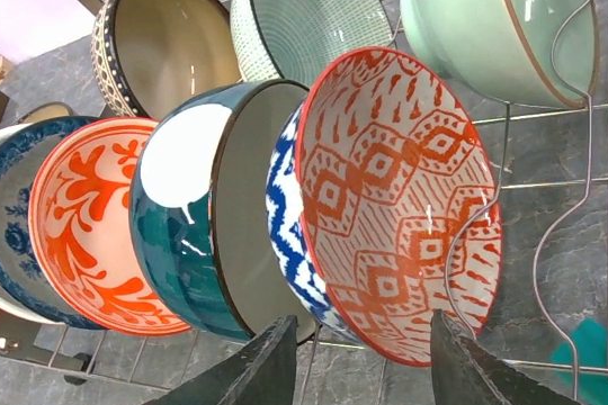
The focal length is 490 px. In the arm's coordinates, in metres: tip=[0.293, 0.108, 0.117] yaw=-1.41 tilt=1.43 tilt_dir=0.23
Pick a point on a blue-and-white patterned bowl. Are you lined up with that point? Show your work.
Blue-and-white patterned bowl: at (7, 176)
Going straight down, the gripper lands at: (362, 324)
Gap right in the image ≈ -0.173 m
Gap up in the image ≈ 0.095 m
Image right, in the arm's axes = (cos(yaw), sin(yaw)) = (cos(-1.41), sin(-1.41)) = (0.160, -0.987)
Image up, in the arm's axes = (-sin(yaw), cos(yaw)) = (0.987, 0.160)
Move = gap right × image right + gap up × image up = -0.173 × (0.160, -0.987) + 0.095 × (0.987, 0.160) = (0.066, 0.186) m
Target = tip + move = (0.293, 0.108) + (0.066, 0.186) = (0.359, 0.294) m
Distance to move = √(0.066² + 0.186²) = 0.197 m
Lined up (within 0.02 m)? 0.197 ≥ 0.02, so no
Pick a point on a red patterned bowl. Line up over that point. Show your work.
Red patterned bowl: at (80, 232)
Going straight down, the gripper lands at: (362, 324)
Gap right in the image ≈ -0.151 m
Gap up in the image ≈ 0.074 m
Image right, in the arm's axes = (cos(yaw), sin(yaw)) = (cos(-1.41), sin(-1.41)) = (0.160, -0.987)
Image up, in the arm's axes = (-sin(yaw), cos(yaw)) = (0.987, 0.160)
Move = gap right × image right + gap up × image up = -0.151 × (0.160, -0.987) + 0.074 × (0.987, 0.160) = (0.049, 0.161) m
Target = tip + move = (0.293, 0.108) + (0.049, 0.161) = (0.342, 0.269) m
Distance to move = √(0.049² + 0.161²) = 0.168 m
Lined up before the move (within 0.02 m)? 0.168 ≥ 0.02, so no
